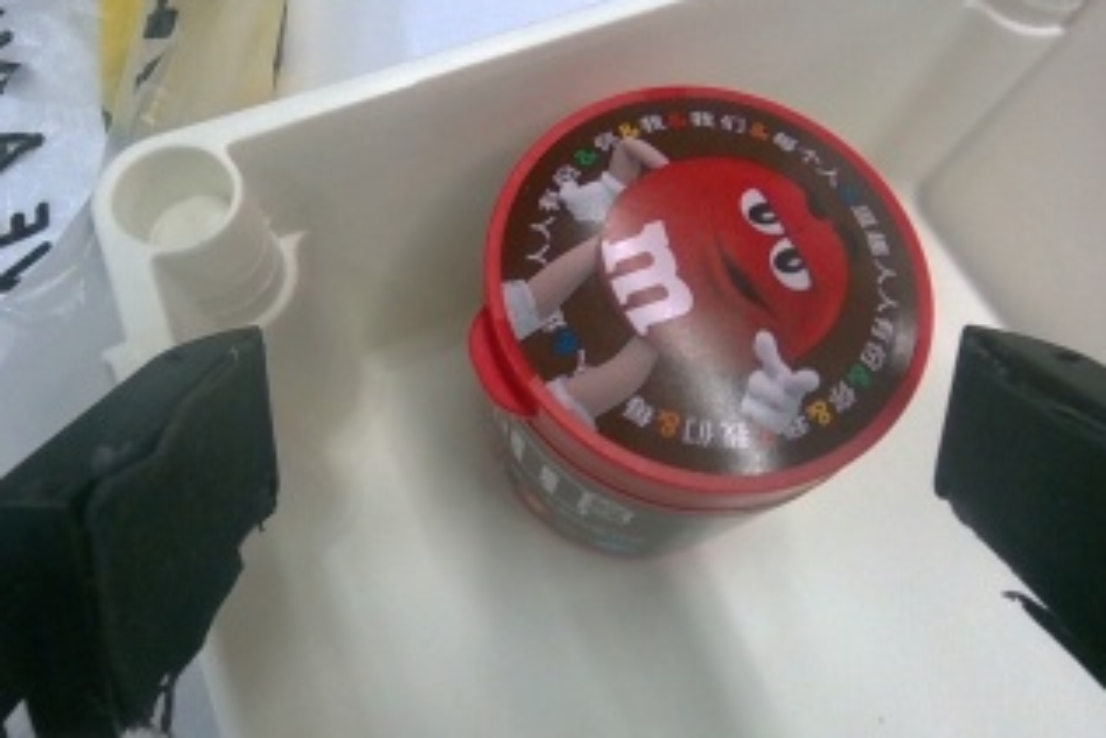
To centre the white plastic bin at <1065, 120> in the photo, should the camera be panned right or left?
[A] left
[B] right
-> B
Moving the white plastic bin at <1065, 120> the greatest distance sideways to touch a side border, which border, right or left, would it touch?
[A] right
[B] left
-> B
